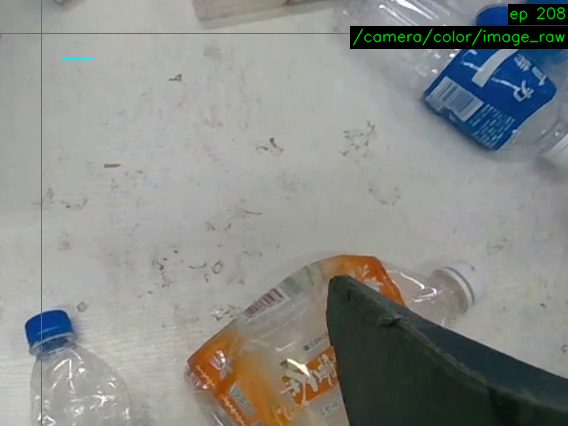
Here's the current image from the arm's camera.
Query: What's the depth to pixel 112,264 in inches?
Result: 15.5in
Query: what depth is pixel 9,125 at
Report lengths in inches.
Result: 16.4in
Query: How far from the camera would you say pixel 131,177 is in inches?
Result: 16.5in
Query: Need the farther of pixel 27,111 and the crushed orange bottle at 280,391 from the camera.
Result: pixel 27,111
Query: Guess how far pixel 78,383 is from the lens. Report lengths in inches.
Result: 13.4in
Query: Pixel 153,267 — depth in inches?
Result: 15.7in
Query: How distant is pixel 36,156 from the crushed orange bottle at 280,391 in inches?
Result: 9.9in
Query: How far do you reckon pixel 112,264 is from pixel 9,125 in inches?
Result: 5.5in
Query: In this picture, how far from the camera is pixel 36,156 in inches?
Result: 16.2in
